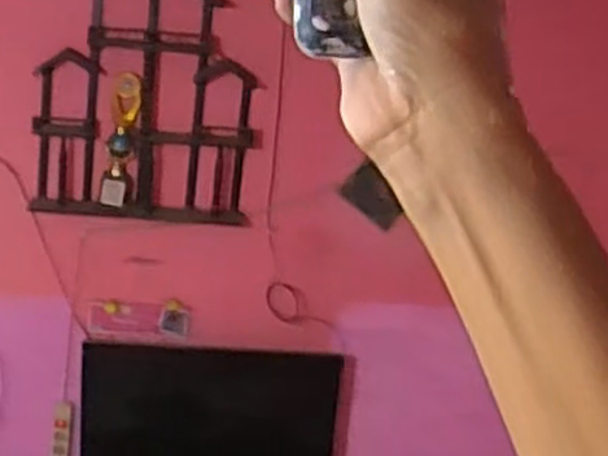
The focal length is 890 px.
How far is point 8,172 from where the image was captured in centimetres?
252.5

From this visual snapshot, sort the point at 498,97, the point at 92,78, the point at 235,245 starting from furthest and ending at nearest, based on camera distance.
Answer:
the point at 235,245 → the point at 92,78 → the point at 498,97

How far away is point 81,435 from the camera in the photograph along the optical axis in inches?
108.04

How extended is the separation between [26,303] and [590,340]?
2.57m

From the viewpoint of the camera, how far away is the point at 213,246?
271.7 cm

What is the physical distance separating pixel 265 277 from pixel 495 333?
241.5 centimetres

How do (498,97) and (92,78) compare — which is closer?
(498,97)

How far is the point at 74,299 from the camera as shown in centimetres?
268.1

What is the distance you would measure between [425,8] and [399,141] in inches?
1.72

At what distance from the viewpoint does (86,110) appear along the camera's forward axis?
8.139 feet

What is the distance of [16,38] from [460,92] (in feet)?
7.56

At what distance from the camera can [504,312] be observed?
0.988 feet

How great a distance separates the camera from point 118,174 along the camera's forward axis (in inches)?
99.33

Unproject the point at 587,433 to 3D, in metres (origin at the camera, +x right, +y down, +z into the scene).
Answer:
(0.088, 0.064, 0.300)

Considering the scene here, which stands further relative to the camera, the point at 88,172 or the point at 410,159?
the point at 88,172

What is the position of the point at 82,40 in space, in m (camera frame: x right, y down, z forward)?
(-0.609, -0.516, 2.381)

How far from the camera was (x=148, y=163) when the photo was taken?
8.455 ft

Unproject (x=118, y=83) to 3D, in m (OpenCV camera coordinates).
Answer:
(-0.519, -0.405, 2.444)

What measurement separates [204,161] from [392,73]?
232.6 cm

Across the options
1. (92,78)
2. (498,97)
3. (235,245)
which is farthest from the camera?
(235,245)

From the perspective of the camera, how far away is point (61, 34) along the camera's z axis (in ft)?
7.76

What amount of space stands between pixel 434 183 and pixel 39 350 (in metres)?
2.59

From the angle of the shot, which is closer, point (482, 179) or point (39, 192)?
point (482, 179)
